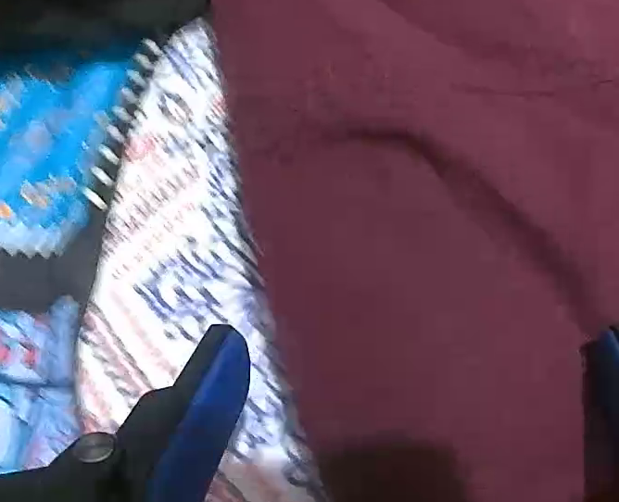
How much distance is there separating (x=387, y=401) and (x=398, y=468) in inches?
0.64

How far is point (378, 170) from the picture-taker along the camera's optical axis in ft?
0.507

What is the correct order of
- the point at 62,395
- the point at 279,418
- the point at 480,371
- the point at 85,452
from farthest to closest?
1. the point at 62,395
2. the point at 279,418
3. the point at 480,371
4. the point at 85,452

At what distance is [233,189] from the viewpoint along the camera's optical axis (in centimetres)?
20.1

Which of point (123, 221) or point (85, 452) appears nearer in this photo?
point (85, 452)

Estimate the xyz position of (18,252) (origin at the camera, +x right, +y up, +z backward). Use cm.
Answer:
(-12.3, -0.4, -21.7)

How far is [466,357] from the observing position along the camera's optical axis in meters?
0.131

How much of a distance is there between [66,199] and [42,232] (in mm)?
17

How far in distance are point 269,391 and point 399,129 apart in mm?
82

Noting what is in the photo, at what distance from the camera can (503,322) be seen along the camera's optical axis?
0.438 ft

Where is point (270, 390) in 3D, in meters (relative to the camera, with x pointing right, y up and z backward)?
(-0.012, -0.039, -0.157)

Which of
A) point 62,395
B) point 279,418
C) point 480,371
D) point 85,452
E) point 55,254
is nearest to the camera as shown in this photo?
point 85,452

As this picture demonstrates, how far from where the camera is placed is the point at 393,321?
0.138 metres

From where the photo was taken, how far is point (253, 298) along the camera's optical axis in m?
0.182

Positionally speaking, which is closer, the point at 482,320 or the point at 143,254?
the point at 482,320

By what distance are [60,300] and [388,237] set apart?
0.131 meters

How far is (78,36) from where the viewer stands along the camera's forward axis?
23.1 cm

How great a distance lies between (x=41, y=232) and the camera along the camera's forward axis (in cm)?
22.0

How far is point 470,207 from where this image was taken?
0.478ft

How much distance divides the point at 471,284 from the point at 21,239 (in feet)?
0.599

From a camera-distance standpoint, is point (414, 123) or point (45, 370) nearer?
point (414, 123)

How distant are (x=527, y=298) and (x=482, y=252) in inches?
0.67

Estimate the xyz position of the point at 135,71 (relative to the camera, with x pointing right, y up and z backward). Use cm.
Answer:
(-7.9, 7.6, -23.4)
